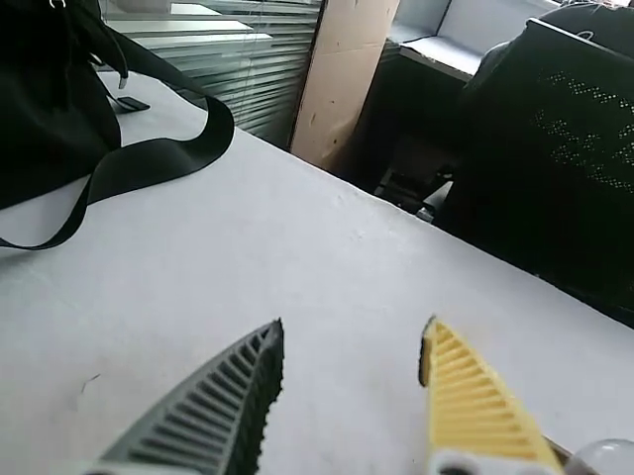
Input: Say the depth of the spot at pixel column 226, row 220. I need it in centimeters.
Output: roughly 29.8cm
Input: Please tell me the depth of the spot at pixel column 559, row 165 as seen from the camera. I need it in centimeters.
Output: roughly 44.2cm
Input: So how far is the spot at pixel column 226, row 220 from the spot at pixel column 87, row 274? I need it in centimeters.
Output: roughly 9.1cm
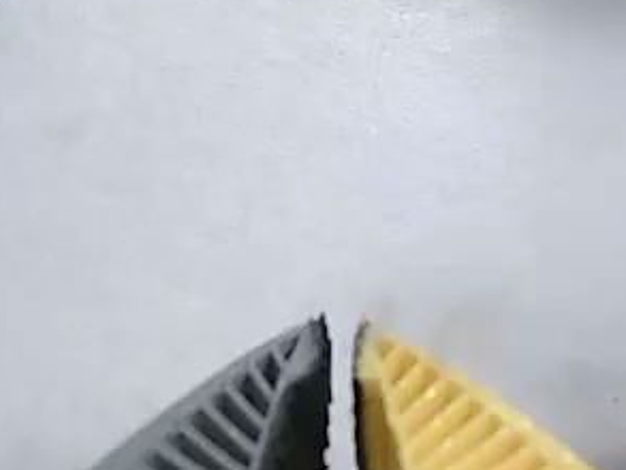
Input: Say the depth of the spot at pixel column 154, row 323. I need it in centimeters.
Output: roughly 25.4cm
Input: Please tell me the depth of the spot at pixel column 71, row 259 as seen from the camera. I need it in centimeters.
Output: roughly 26.5cm
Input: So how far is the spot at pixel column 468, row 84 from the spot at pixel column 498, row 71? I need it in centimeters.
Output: roughly 1.3cm
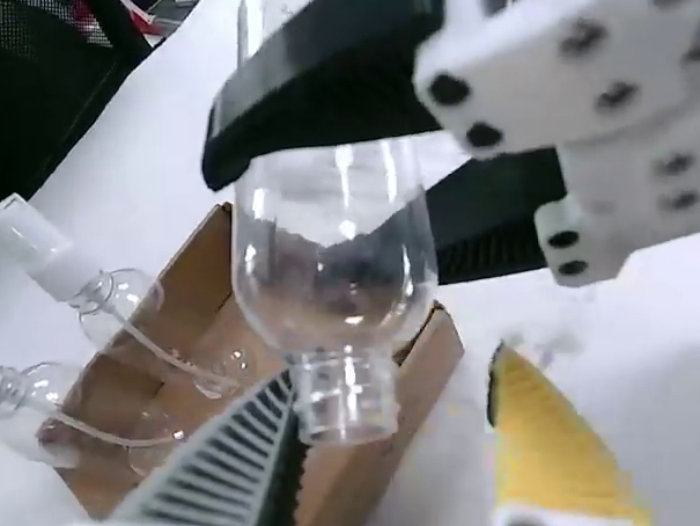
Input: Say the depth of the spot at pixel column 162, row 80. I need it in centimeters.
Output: roughly 45.1cm
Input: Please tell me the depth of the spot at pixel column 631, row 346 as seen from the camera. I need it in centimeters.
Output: roughly 23.2cm
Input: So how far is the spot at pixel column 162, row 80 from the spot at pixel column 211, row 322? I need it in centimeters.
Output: roughly 24.9cm
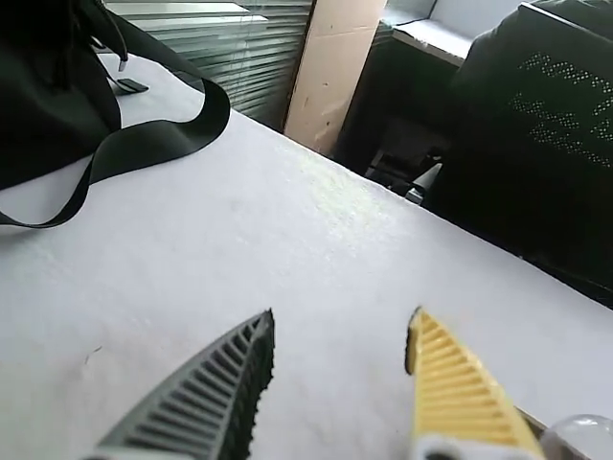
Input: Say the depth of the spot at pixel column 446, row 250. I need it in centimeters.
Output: roughly 34.5cm
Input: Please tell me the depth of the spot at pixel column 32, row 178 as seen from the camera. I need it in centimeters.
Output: roughly 26.2cm
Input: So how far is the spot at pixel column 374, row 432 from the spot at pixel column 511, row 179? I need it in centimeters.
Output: roughly 35.6cm
